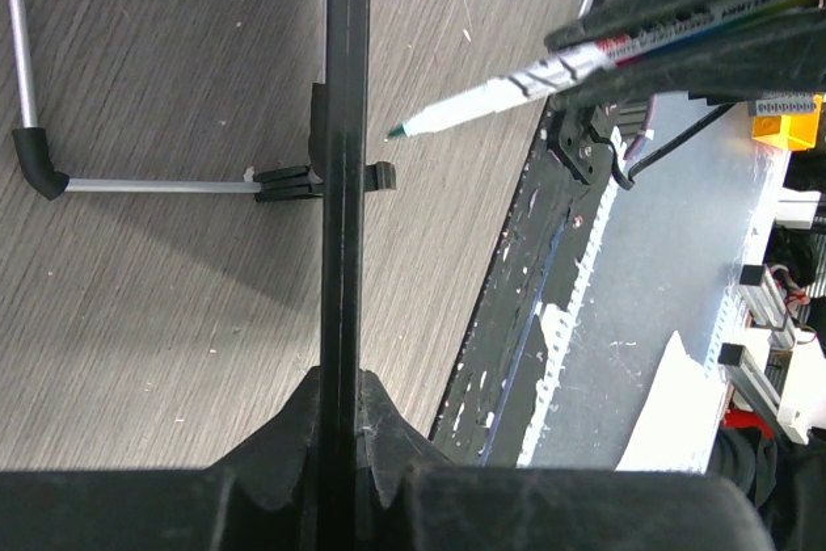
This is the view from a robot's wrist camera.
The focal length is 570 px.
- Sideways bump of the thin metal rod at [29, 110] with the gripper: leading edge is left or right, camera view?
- left
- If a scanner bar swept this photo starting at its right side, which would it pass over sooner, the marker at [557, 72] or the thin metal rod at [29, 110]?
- the marker
